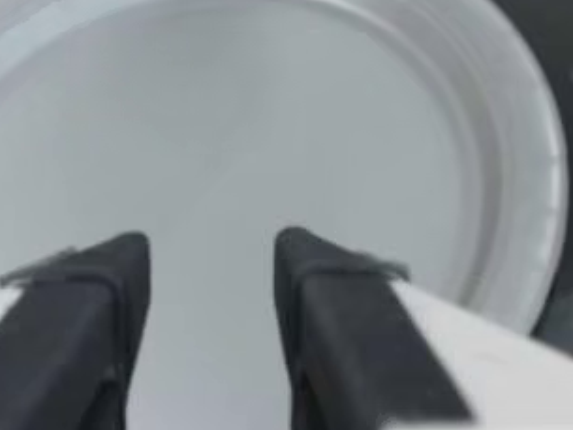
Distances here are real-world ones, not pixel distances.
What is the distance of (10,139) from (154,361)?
0.392ft

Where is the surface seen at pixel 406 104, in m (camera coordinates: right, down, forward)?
(0.041, -0.038, 0.420)

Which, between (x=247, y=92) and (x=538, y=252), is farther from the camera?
(x=247, y=92)

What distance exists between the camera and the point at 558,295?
0.369 m

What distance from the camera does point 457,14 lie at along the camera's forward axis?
1.395ft

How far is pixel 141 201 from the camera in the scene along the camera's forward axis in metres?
0.419

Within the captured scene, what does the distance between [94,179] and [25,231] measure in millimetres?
31

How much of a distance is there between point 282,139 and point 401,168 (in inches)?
1.74

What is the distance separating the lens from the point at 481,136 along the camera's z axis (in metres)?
0.401

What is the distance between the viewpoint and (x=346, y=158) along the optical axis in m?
0.412

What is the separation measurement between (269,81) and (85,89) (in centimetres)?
7.2

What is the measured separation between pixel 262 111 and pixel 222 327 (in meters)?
0.089

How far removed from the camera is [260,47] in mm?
449

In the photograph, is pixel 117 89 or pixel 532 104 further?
pixel 117 89

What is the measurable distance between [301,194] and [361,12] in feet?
0.262

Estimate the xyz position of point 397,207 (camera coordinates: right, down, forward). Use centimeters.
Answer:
(3.6, -0.2, 39.7)

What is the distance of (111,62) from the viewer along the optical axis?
0.461m

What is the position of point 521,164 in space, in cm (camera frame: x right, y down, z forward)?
(7.4, -1.6, 38.6)

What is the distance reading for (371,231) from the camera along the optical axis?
39.3cm

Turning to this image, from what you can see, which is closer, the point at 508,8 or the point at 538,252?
the point at 538,252

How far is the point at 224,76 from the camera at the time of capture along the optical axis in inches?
17.51
